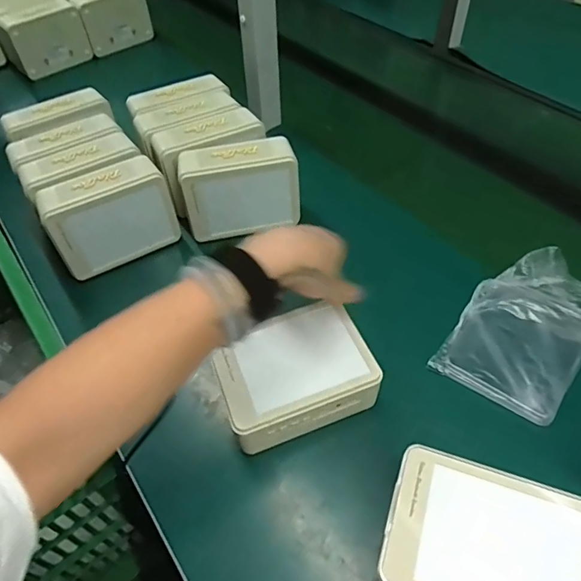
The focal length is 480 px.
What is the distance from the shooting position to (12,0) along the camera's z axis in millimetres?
1005

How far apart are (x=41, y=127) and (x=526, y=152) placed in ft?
2.446

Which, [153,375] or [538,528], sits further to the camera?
[538,528]

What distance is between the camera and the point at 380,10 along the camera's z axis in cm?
118.0

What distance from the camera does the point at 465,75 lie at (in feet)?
2.992

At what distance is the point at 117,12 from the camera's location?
2.924 ft

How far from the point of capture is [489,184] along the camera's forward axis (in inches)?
32.81

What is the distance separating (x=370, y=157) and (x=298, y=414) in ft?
1.761

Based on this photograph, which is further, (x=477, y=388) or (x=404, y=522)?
(x=477, y=388)

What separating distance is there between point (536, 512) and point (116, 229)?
1.591 ft

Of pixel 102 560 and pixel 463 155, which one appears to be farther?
pixel 463 155

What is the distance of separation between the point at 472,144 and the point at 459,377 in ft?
1.778

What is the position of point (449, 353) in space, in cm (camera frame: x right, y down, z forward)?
(16.1, 6.4, 48.1)

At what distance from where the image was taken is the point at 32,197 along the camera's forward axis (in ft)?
1.730

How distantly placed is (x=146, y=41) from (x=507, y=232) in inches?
31.17

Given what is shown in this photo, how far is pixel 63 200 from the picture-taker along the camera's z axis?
511mm

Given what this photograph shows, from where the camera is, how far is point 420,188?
2.763 ft

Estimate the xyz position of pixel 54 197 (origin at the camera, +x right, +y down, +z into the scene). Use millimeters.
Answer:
(-254, -100, 514)

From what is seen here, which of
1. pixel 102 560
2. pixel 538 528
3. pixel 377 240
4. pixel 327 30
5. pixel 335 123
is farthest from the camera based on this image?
pixel 327 30

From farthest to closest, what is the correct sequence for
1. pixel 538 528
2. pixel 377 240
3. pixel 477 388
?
pixel 377 240, pixel 477 388, pixel 538 528

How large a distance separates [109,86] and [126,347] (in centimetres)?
82.1

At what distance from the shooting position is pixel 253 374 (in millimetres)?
452

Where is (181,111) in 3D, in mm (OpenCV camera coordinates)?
(-140, -230, 613)
